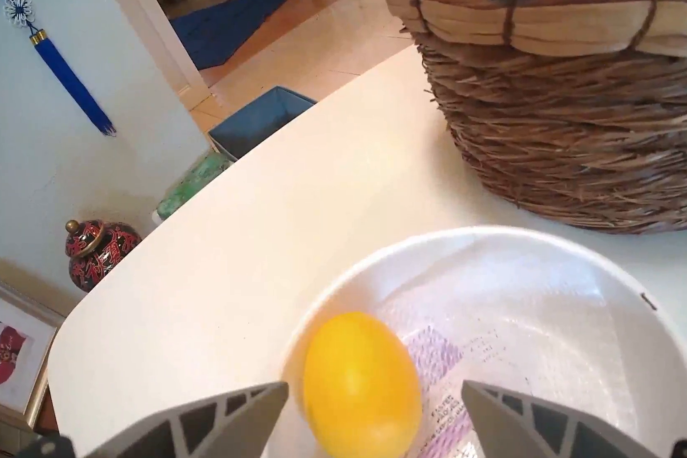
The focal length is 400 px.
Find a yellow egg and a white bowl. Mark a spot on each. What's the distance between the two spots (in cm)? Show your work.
Yellow egg: pixel (360, 391), depth ~ 12.8 cm
White bowl: pixel (670, 365), depth ~ 11.7 cm
Gap in the image plane ~ 9.8 cm
Depth gap = 12.8 - 11.7 = 1.1 cm
Total distance = sqrt(gap in the image plane**2 + depth gap**2) = sqrt(9.8**2 + 1.1**2) = 9.9 cm
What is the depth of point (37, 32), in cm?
84.1
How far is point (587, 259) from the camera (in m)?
0.137
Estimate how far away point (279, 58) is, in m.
2.506
